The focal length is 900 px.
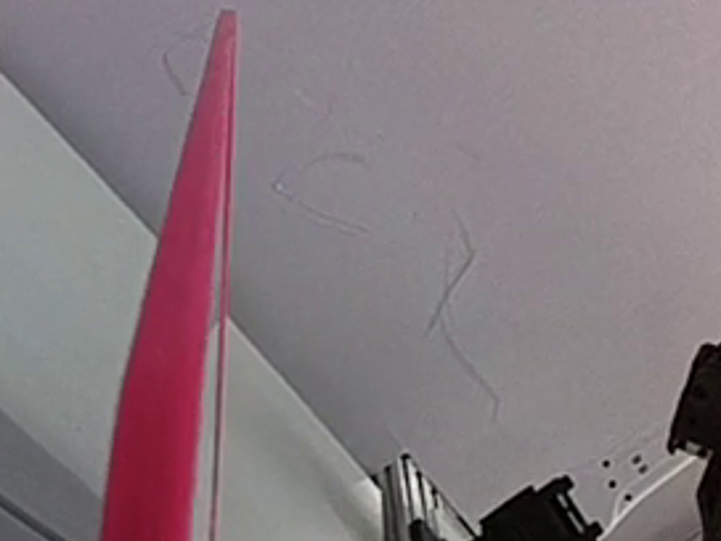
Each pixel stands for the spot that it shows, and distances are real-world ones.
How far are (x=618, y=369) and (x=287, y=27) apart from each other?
46.5 centimetres

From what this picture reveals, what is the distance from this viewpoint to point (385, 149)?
2.770 feet

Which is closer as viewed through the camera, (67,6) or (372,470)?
(67,6)

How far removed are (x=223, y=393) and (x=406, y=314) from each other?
0.808ft

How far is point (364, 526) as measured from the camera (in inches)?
30.47

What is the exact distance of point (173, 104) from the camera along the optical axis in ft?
2.71

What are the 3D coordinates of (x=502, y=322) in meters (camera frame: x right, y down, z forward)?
(0.140, 0.048, 0.890)

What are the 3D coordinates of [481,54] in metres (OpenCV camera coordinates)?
(0.116, -0.199, 0.825)

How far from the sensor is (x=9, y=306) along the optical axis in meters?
0.50

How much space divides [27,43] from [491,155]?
447mm

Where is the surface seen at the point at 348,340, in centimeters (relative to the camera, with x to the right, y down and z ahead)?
(-1.2, 6.9, 89.1)

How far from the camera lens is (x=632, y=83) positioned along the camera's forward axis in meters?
0.83

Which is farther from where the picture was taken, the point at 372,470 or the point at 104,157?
the point at 372,470

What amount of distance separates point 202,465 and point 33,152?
30.5 centimetres

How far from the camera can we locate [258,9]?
2.650 ft

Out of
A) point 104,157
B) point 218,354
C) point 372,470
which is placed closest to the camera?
point 218,354

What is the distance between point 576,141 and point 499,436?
305 millimetres

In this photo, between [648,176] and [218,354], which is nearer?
[218,354]

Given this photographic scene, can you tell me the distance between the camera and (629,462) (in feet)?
3.05

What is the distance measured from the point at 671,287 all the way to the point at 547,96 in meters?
0.23

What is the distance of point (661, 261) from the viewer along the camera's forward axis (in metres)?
0.88

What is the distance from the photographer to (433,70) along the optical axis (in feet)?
2.71

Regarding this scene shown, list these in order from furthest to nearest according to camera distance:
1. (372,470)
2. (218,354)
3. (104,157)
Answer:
(372,470) → (104,157) → (218,354)
